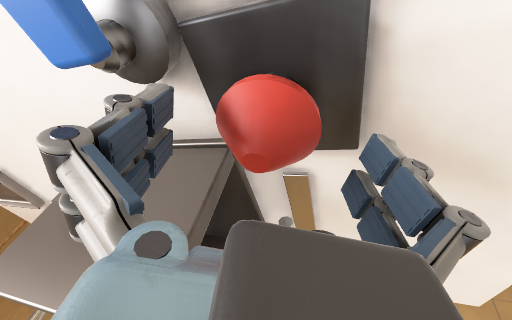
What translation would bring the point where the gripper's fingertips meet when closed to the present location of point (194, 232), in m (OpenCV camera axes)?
(-0.054, 0.065, 0.027)

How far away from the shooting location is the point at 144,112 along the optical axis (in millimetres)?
103

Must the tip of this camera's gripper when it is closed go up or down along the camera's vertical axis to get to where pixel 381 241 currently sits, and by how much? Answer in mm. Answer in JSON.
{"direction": "down", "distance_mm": 51}

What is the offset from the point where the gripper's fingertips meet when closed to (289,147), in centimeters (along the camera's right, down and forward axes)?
(1.1, 0.3, -2.2)

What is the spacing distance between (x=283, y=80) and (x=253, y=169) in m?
0.05

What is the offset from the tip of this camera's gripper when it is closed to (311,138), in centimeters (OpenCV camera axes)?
(2.5, -0.2, -1.3)

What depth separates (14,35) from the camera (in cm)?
20.7

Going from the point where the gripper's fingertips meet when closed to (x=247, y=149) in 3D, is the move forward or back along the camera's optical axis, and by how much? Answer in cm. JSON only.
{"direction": "back", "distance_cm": 2.6}

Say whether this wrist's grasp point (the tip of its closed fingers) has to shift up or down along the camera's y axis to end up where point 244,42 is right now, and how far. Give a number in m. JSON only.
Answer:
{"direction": "up", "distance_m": 0.067}

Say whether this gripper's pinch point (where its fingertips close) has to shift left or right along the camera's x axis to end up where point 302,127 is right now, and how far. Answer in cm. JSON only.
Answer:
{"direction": "right", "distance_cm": 1.8}

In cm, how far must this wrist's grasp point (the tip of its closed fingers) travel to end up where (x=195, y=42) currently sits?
8.7

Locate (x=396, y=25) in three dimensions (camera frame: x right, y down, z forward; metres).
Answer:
(0.083, -0.080, 0.137)

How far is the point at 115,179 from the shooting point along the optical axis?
2.59 inches

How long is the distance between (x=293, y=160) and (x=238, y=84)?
55 mm

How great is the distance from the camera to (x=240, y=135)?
12.6 cm

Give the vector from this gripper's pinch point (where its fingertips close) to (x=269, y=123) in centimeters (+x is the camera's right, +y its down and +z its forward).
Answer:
(0.0, -0.9, -2.8)

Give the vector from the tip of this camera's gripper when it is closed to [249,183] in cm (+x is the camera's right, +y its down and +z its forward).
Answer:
(-1.5, 3.9, 13.7)

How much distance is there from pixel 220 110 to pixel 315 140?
6.0 cm

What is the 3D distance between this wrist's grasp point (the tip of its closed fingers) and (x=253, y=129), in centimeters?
2.9

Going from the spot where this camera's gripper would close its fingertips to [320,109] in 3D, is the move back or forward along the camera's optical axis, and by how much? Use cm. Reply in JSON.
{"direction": "forward", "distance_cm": 2.6}
